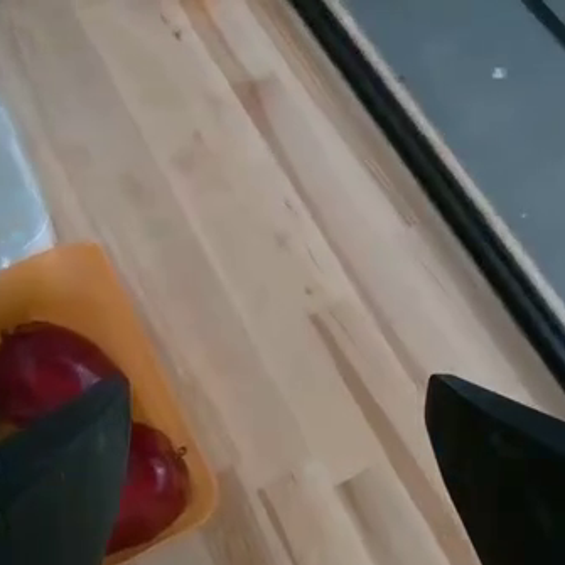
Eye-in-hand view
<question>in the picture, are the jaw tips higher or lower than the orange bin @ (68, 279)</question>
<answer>In the picture, the jaw tips appear lower than the orange bin @ (68, 279).</answer>
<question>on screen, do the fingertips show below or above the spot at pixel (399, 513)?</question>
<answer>The fingertips appear above the spot at pixel (399, 513) in the picture.</answer>
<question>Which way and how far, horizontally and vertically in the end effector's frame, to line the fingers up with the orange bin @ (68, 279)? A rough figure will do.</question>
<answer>It's 12 cm left and 5 cm down.</answer>
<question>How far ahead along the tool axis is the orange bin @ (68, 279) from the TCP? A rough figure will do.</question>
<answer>About 24 cm, forward only.</answer>
